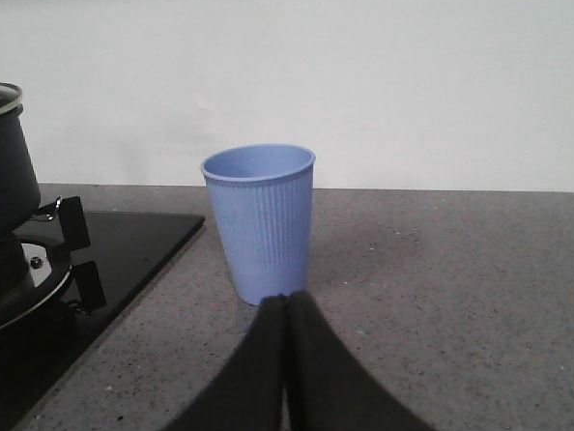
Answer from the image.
[INFO] the spot at pixel [522, 364] observed depth: 11 inches
[INFO] relative depth the spot at pixel [353, 46] wrt the spot at pixel [240, 181]: 8 inches
[INFO] the spot at pixel [217, 64] z-depth: 22 inches
